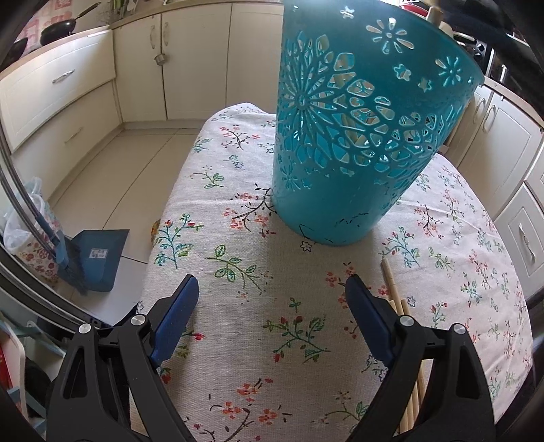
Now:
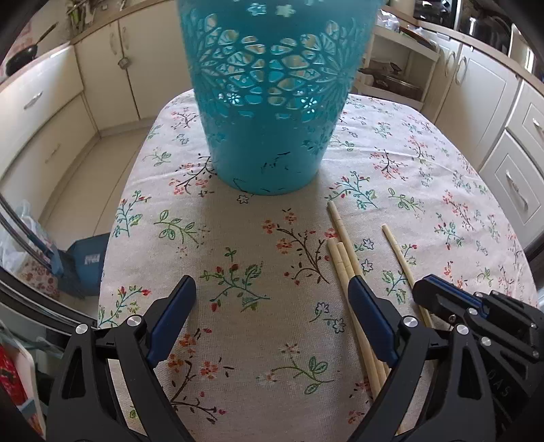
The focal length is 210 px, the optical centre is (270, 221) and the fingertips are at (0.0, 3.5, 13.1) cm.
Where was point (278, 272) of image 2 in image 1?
[338, 326]
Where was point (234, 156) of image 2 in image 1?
[312, 206]
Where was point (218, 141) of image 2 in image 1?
[298, 185]
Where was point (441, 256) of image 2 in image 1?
[463, 313]
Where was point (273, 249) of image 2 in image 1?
[335, 303]
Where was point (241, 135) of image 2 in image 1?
[330, 188]
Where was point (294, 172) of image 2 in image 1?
[362, 229]
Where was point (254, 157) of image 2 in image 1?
[335, 212]
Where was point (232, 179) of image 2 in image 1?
[298, 224]
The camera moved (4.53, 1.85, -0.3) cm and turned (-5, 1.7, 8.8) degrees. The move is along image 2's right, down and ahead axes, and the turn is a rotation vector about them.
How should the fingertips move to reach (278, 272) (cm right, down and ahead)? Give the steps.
Match in image 1: (338, 326)
Lens distortion: too large to triangulate
Estimated depth: about 12.9 cm
Right of the camera = (x - centre x) * depth / focal length = (278 - 270) * 12.9 / 210 = 0.5 cm
Down from the camera = (y - centre y) * depth / focal length = (272 - 221) * 12.9 / 210 = 3.1 cm
Offset = (right, down, depth) - fingertips = (0.5, 3.1, 12.9) - (0.0, 3.5, 13.1) = (0.5, -0.4, -0.2) cm
Is that point where the fingertips would close? yes
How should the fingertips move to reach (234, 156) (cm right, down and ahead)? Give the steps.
Match in image 1: (312, 206)
Lens distortion: small
Corrected for the turn = (312, 206) rotated by (5, -1.7, -8.8) degrees = (302, 182)
Parallax in x = 302 - 234 = 68 px
Pixels from centre = 302 - 270 = 32 px
Depth = (focal length * move right - pixels from centre * move ahead) / parallax = (210 * 4.53 - 32 * (-0.3)) / 68 = (951.3 - (-9.6)) / 68 = 960.9 / 68 = 14.1 cm
Right of the camera: about -2.5 cm
Down from the camera: about -4.5 cm
Offset = (right, down, depth) - fingertips = (-2.5, -4.5, 14.1) - (0.0, 3.5, 13.1) = (-2.5, -8.0, 1.0) cm
Is that point where the fingertips would close? no
